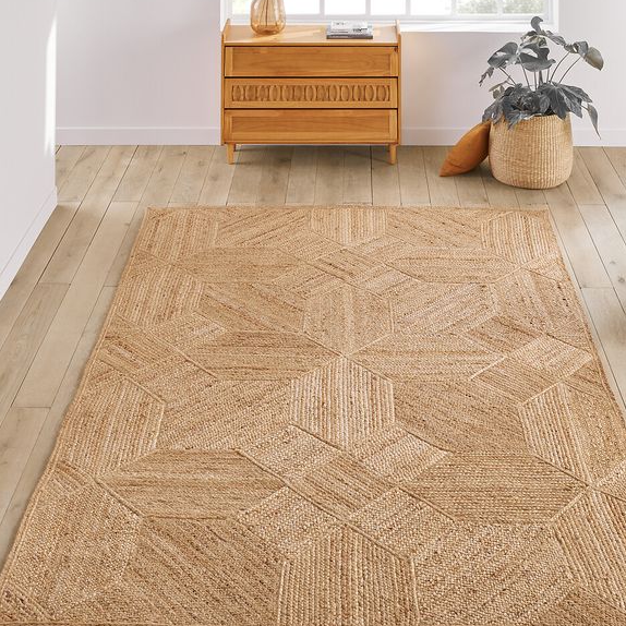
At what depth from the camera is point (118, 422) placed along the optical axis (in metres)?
3.43

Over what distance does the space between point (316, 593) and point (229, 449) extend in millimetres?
680

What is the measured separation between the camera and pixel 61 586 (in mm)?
2732

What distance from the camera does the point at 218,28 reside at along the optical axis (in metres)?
5.88

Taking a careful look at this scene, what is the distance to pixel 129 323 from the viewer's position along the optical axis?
4.07m

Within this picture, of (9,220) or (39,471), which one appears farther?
(9,220)

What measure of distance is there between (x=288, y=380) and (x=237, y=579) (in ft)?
3.31

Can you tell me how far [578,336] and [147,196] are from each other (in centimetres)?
222

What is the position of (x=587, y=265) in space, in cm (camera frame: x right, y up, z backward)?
(105, 18, -455)

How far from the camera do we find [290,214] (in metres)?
5.09

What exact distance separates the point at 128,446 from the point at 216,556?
589mm

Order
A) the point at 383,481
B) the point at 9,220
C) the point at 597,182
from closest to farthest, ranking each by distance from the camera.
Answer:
the point at 383,481 → the point at 9,220 → the point at 597,182

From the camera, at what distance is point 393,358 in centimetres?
380

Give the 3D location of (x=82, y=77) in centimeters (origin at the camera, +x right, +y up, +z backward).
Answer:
(-116, 118, -602)

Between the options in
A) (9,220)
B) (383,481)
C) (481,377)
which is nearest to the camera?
(383,481)

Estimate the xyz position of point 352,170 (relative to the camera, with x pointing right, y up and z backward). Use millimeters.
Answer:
(190, 678, -5681)

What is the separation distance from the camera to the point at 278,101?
560cm

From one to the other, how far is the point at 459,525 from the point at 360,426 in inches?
22.0

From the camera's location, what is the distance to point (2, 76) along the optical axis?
167 inches

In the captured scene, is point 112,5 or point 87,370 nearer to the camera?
point 87,370

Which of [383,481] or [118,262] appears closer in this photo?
[383,481]

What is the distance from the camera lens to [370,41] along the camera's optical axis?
553 centimetres

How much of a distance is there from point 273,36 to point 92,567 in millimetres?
3448
